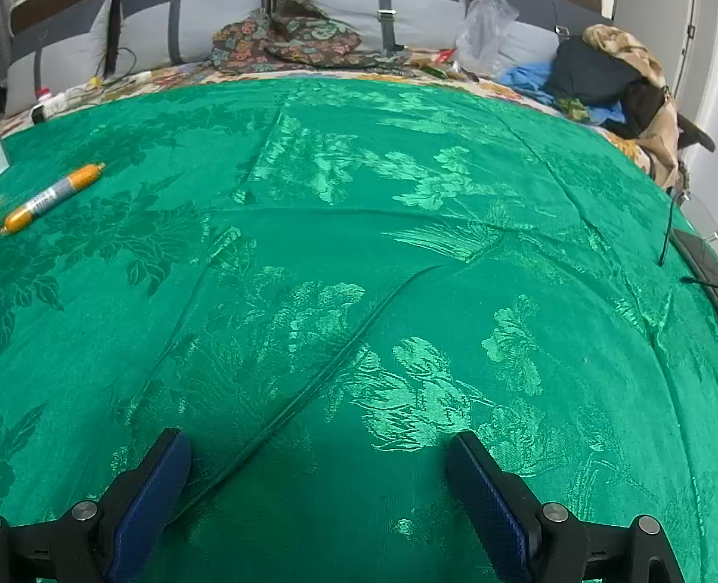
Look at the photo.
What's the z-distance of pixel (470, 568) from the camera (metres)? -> It's about 0.087 m away.
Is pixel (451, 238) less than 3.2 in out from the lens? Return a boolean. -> False
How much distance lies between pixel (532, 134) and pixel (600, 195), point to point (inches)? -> Approximately 5.1 in.
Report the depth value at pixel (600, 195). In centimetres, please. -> I'd estimate 28.2 cm.
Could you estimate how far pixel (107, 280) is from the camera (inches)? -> Somewhere near 6.3 in.
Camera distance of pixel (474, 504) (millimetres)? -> I'd estimate 87 mm.
